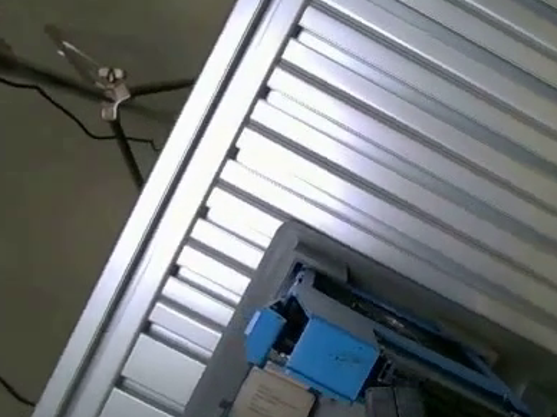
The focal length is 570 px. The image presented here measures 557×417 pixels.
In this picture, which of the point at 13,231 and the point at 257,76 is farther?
the point at 13,231

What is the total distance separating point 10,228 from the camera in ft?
4.20

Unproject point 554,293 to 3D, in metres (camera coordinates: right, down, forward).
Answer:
(0.170, 0.052, 0.328)

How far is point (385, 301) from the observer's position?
0.33 m

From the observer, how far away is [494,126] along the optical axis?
329 millimetres

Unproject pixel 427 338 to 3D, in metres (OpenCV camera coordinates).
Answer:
(0.074, 0.065, 0.274)

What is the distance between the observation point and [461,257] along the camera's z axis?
33.3 centimetres

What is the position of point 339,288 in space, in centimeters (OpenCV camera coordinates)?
(3.1, 4.1, 28.6)

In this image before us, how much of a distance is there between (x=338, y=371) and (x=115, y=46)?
3.966ft

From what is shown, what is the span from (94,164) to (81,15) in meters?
0.32

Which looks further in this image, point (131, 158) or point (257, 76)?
point (131, 158)

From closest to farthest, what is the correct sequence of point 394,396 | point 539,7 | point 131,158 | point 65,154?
point 394,396, point 539,7, point 131,158, point 65,154

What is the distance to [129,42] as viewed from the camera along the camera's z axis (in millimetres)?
1262

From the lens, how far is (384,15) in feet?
1.10

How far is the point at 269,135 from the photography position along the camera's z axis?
347mm

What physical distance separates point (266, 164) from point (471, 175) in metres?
0.12

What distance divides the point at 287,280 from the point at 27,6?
1.22 metres

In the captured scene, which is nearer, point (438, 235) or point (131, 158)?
point (438, 235)

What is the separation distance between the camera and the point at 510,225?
33.0cm

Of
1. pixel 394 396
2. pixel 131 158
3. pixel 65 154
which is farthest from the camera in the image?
pixel 65 154

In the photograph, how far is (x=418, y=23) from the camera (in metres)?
0.33

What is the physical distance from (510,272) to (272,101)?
0.18 metres
